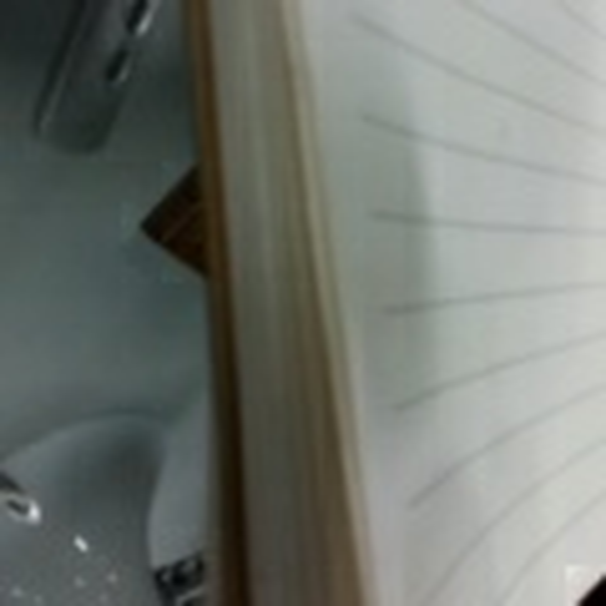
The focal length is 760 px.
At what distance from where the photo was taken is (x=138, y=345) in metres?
0.320

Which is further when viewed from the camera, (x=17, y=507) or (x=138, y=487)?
(x=138, y=487)

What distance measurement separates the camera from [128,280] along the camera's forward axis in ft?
0.965

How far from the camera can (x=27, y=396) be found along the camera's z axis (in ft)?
0.945

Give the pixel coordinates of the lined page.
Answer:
(482, 305)

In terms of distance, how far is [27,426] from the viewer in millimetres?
296

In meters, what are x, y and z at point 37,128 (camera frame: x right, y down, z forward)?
(-0.085, -0.058, 0.227)

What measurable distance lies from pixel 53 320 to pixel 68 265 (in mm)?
23

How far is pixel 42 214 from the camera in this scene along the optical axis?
24.5cm

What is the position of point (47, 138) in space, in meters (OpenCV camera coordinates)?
(-0.084, -0.056, 0.232)

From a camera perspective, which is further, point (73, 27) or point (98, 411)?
point (98, 411)

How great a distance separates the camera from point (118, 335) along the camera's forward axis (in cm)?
30.7

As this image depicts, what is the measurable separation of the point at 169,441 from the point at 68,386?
0.080 m

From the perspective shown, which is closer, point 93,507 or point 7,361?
point 7,361

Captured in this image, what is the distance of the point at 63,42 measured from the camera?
0.211 metres

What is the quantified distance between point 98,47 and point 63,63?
1.1 centimetres

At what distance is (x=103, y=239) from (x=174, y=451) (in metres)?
0.140

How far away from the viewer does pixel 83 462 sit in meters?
0.327
